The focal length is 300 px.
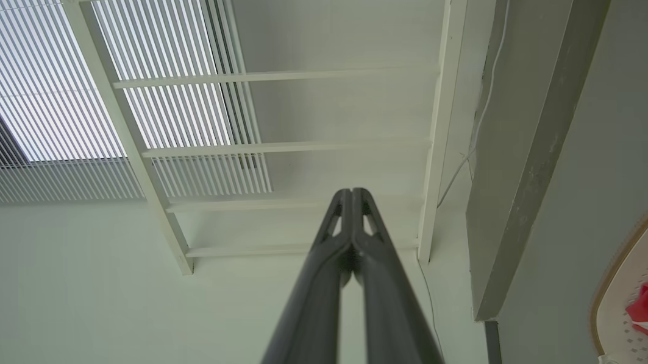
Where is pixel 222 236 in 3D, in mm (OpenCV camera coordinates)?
(-359, 194, 1092)

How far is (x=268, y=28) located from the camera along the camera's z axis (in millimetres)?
874

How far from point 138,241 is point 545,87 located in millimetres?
1358

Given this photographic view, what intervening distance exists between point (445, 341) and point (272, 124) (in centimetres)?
93.3

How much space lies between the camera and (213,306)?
1.058 meters

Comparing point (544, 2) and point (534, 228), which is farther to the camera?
point (534, 228)

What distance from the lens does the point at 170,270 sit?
3.654 ft

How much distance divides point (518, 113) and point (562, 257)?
1.143ft

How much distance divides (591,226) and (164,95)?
1064 millimetres

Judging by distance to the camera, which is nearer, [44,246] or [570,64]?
[570,64]

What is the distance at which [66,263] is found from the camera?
115.9 centimetres

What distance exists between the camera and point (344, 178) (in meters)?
1.107

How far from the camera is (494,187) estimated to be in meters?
0.821

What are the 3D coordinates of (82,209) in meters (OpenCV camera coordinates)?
(-0.963, 0.108, 1.228)

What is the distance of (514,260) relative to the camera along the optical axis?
0.826 m

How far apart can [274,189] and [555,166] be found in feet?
2.791

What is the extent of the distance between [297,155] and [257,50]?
1.218 ft

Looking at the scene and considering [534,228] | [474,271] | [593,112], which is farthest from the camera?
[474,271]

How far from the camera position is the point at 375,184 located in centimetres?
110.4

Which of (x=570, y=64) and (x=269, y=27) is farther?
(x=269, y=27)

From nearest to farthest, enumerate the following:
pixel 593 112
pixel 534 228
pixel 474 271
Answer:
pixel 593 112 → pixel 534 228 → pixel 474 271

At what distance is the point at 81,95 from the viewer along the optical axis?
1.023 m

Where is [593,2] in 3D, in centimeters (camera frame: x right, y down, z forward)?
(47.5, -31.7, 47.2)
